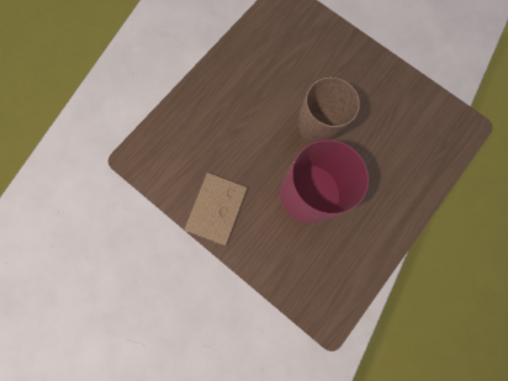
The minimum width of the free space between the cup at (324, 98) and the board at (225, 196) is 114 millimetres.
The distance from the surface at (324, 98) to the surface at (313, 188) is 131 millimetres.
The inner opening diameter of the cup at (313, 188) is 91 millimetres.
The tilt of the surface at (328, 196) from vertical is 90°.
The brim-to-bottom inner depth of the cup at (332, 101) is 85 millimetres.
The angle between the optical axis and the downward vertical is 14°.
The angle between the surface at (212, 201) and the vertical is 90°.
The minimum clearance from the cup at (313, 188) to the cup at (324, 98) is 22 millimetres.
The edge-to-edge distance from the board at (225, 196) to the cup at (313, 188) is 49 millimetres.
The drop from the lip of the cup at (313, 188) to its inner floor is 96 millimetres.
